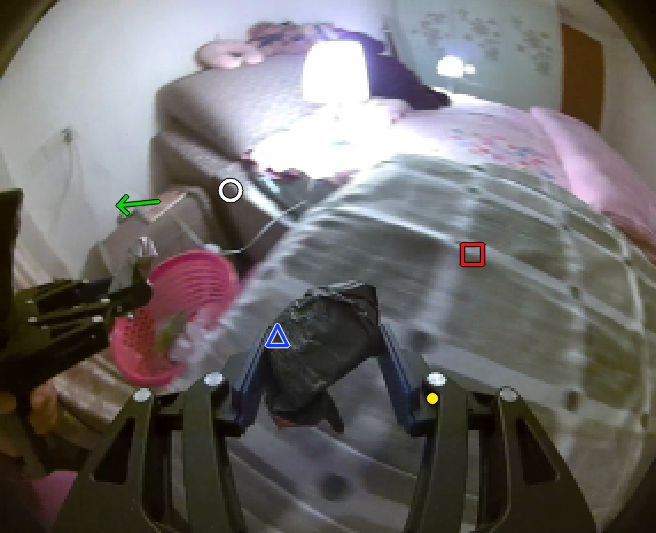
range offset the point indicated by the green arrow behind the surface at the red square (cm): 60.5
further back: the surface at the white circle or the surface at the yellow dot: surface at the white circle
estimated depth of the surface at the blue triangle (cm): 9.5
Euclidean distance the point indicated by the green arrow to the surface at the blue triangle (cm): 115.6
